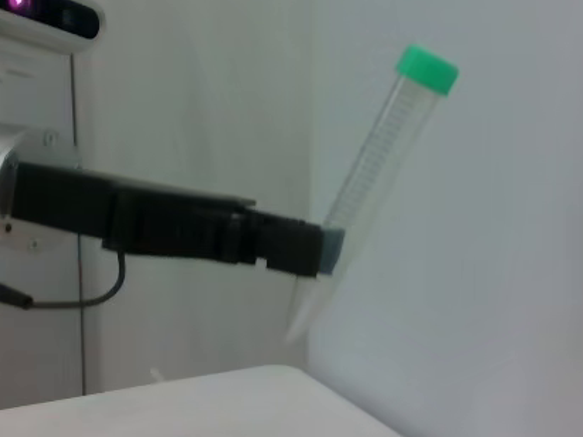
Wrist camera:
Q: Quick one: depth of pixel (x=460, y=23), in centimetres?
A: 68.0 cm, roughly.
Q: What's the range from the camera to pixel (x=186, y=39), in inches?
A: It's about 56.5 in away.
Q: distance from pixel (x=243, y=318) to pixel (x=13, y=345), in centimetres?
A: That's roughly 100.6 cm.
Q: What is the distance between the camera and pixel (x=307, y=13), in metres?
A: Approximately 1.108 m.
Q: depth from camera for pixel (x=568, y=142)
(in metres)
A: It's about 0.595 m away.
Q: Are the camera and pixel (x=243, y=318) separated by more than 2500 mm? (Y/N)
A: N
